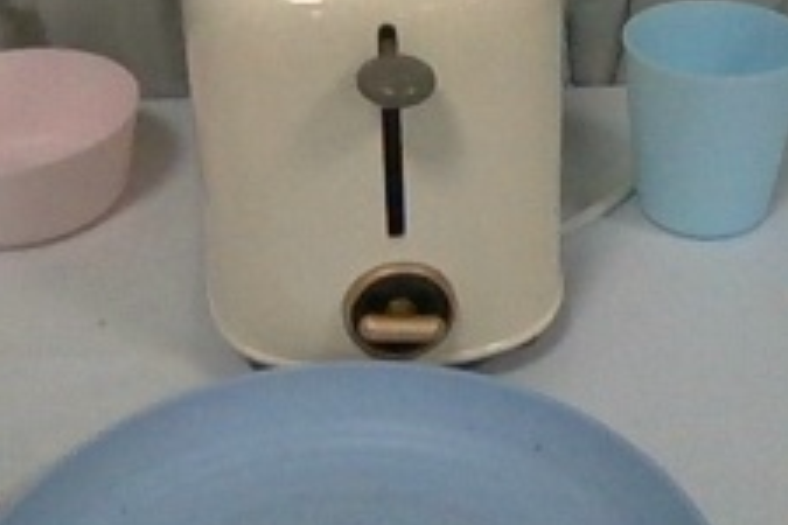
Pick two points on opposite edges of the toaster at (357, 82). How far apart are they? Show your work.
True size ≈ 12.6 cm
Edge pixels: (190, 82), (562, 82)
Size in the image = 562 − 190 = 372 px
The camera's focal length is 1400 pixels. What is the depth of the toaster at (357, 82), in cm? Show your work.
Depth = focal length × true size / size in the image = 1400 × 12.6 / 372 = 47.4 cm
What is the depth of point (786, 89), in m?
0.56
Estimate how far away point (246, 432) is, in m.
0.47
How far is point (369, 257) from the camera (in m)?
0.48
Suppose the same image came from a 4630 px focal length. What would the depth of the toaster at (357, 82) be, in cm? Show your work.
Depth = focal length × true size / size in the image = 4630 × 12.6 / 372 = 156.8 cm
